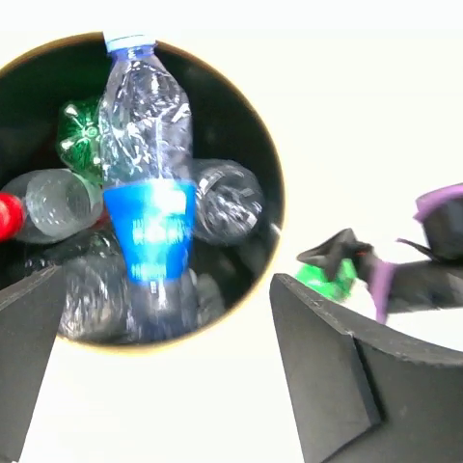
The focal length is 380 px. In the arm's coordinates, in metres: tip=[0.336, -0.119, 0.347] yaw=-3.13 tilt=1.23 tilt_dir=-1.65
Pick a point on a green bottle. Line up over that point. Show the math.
Green bottle: at (77, 145)
Going straight down, the gripper lands at: (132, 313)
Offset right in the picture ≈ -0.048 m
Offset up in the picture ≈ 0.129 m
Picture right, in the arm's axes = (cos(yaw), sin(yaw)) = (cos(-3.13), sin(-3.13)) = (-1.000, -0.012)
Picture up, in the arm's axes = (-sin(yaw), cos(yaw)) = (0.012, -1.000)
Move = offset right × picture right + offset up × picture up = -0.048 × (-1.000, -0.012) + 0.129 × (0.012, -1.000) = (0.050, -0.128) m
Target = tip + move = (0.336, -0.119) + (0.050, -0.128) = (0.386, -0.247) m
Length of the move = √(0.050² + (-0.128)²) = 0.137 m
Lined up to begin with (within 0.02 m)? 0.137 ≥ 0.02, so no
